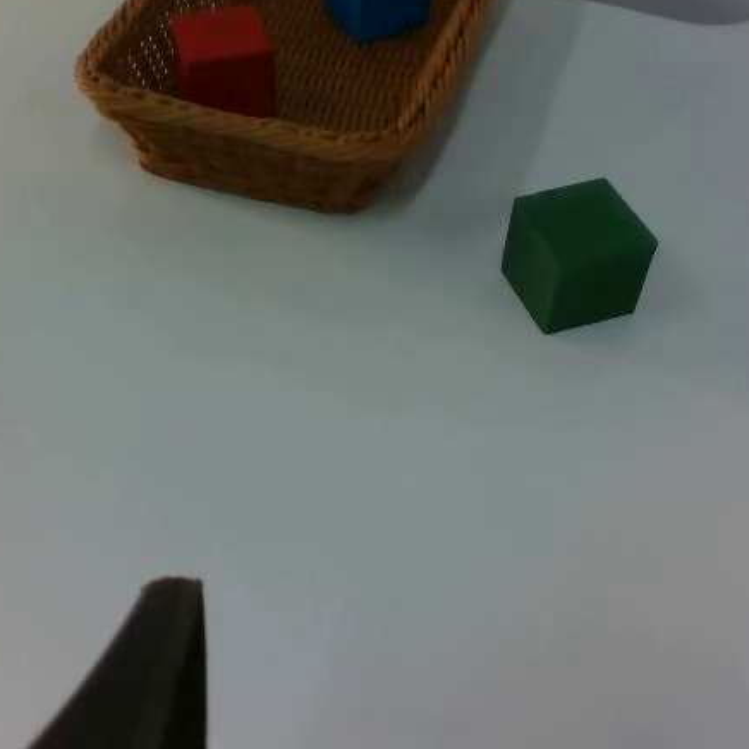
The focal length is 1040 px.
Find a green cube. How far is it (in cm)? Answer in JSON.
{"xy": [578, 255], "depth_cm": 48.2}
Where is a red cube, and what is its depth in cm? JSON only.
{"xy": [222, 45], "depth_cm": 57.4}
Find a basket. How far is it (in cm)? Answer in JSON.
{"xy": [359, 105], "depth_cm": 62.1}
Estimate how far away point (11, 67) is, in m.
0.677
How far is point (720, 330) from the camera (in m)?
0.514
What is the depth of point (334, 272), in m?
0.548
